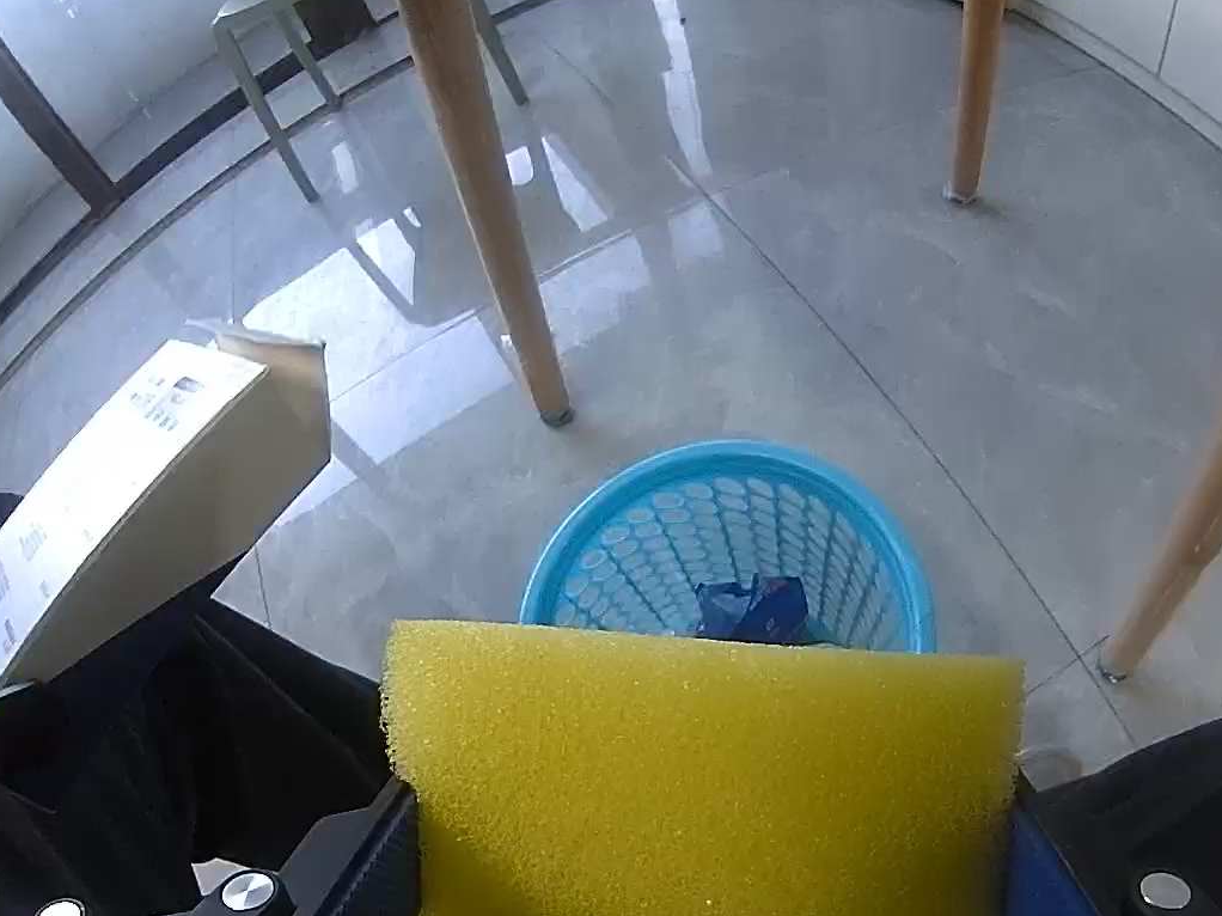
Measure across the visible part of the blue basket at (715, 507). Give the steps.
True size ≈ 23.8 cm
Opposite edges: (560, 527), (914, 552)
Size in the image = √((914 - 560)² + (552 - 527)²) = 355 px
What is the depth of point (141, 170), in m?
1.445
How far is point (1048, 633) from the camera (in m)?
0.668
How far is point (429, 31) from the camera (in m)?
0.364
